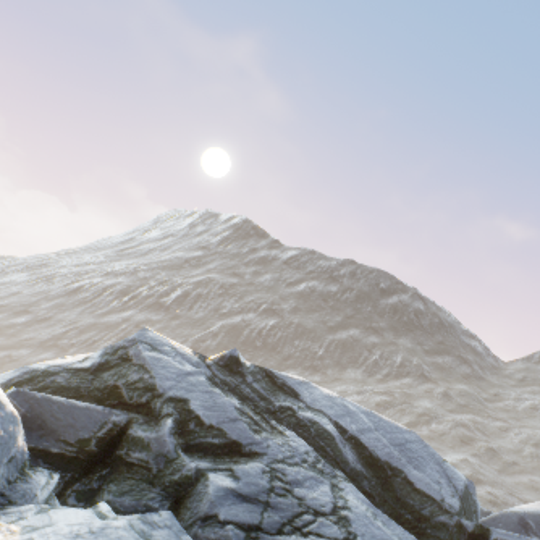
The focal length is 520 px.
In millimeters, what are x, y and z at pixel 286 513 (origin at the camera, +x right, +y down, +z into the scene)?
(386, 5564, 11140)

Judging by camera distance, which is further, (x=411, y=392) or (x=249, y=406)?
(x=411, y=392)

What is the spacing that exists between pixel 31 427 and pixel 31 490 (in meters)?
4.02

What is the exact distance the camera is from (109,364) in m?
15.9

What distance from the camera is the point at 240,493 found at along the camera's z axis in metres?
11.2

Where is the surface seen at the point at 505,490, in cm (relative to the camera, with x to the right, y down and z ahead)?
(2174, 2075, 4267)

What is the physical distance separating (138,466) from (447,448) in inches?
1946

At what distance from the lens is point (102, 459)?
45.2 ft

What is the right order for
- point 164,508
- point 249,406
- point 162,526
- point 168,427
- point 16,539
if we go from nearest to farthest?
point 16,539, point 162,526, point 164,508, point 168,427, point 249,406

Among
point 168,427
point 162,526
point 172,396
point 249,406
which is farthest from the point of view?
point 249,406

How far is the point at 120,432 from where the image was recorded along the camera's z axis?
1340cm

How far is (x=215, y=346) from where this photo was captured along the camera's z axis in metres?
82.0

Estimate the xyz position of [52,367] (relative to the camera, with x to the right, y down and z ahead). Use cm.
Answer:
(-639, 320, 1695)

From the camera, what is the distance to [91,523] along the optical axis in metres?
8.24

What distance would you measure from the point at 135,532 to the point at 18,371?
34.9 feet

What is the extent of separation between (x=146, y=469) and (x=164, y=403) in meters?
1.68

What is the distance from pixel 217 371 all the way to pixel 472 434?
5360 centimetres

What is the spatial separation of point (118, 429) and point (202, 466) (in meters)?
2.63

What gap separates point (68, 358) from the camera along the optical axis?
1778 centimetres

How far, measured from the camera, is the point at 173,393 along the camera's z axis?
45.8 feet

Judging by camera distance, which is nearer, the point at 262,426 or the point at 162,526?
the point at 162,526

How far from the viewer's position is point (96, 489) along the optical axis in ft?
42.6

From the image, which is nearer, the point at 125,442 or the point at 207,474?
the point at 207,474
